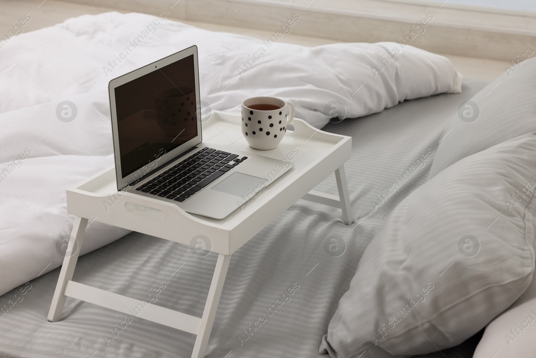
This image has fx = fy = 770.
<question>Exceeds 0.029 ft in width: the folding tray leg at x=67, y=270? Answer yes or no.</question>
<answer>Yes.</answer>
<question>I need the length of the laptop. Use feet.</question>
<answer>1.1 ft.</answer>
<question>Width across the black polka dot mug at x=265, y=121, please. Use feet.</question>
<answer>0.4 ft.</answer>
